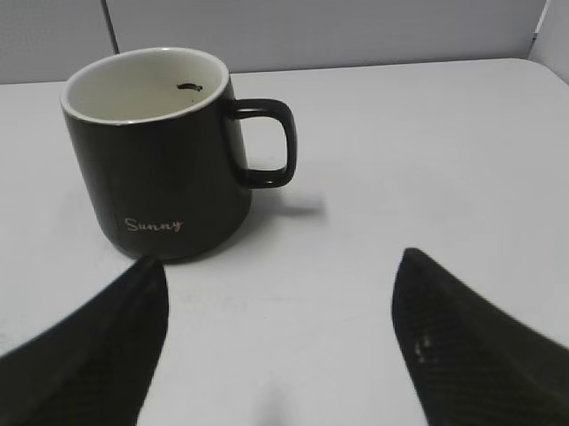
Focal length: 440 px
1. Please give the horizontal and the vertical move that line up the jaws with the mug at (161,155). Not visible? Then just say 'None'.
You'd go 2.1 in left and 0.4 in up.
